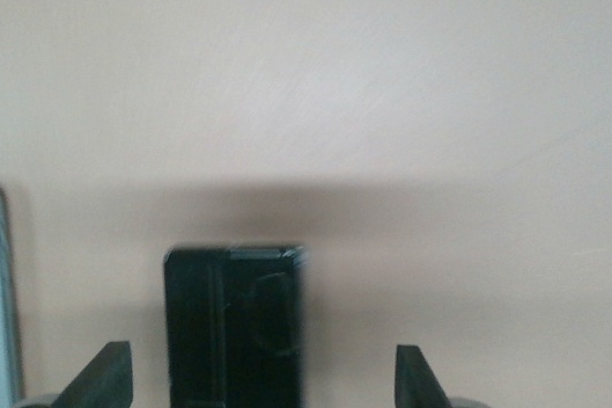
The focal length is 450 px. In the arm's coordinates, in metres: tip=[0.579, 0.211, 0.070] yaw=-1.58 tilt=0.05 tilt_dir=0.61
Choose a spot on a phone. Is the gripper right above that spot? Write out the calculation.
Phone: at (234, 320)
Going straight down, the gripper lands at: (279, 300)
Gap right in the picture ≈ -0.024 m
Gap up in the picture ≈ -0.011 m
Picture right, in the arm's axes = (cos(yaw), sin(yaw)) = (cos(-1.58), sin(-1.58)) = (-0.009, -1.000)
Picture up, in the arm's axes = (-sin(yaw), cos(yaw)) = (1.000, -0.009)
Move = gap right × picture right + gap up × picture up = -0.024 × (-0.009, -1.000) + (-0.011) × (1.000, -0.009) = (-0.011, 0.024) m
New position = tip + move = (0.579, 0.211) + (-0.011, 0.024) = (0.568, 0.235) m
Distance to move = √((-0.011)² + 0.024²) = 0.026 m
Lined up (within 0.02 m)? 0.026 ≥ 0.02, so no
